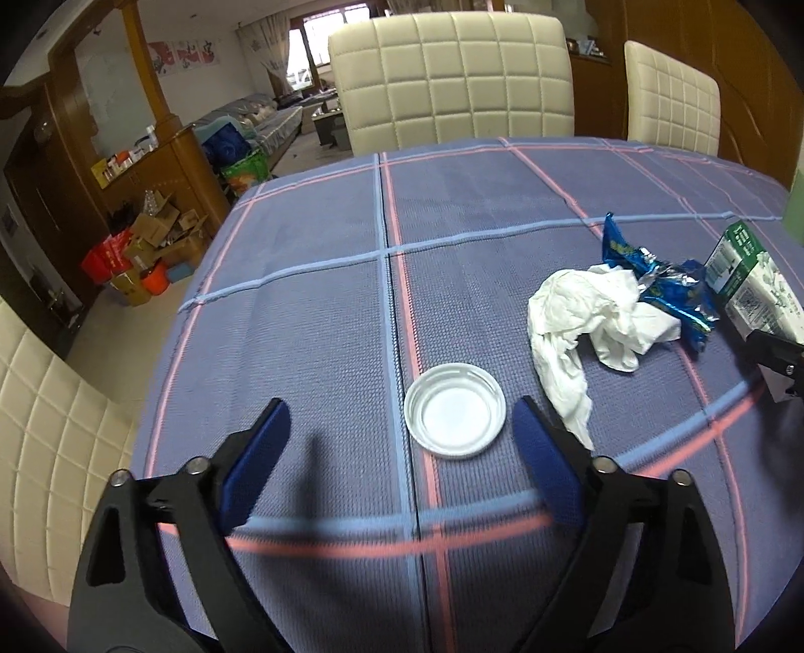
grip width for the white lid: 1.6 inches.
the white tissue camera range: 4.3 inches.
